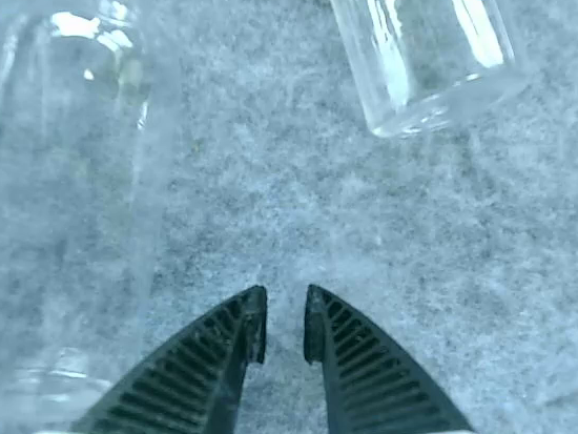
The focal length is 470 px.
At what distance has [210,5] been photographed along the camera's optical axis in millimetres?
143

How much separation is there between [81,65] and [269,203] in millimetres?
67

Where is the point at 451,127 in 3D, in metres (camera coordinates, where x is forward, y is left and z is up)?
(0.145, -0.050, 0.028)

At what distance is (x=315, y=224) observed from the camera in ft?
0.453

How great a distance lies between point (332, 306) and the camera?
4.59 inches

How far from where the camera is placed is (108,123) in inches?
5.39

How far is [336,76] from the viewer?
0.471 feet

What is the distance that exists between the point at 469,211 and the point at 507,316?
0.033m

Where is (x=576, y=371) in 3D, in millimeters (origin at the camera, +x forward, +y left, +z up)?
(138, -85, -45)

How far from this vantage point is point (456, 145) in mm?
144

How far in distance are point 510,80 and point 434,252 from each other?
0.198 ft

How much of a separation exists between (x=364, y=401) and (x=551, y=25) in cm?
13.5

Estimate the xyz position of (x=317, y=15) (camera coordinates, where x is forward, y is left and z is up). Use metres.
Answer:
(0.146, -0.009, 0.062)

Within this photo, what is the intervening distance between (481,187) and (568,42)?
0.189 ft

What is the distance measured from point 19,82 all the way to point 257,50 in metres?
0.068

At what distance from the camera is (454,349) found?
13.8 centimetres

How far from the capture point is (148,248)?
0.134m

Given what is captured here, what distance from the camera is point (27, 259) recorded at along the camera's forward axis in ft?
0.432
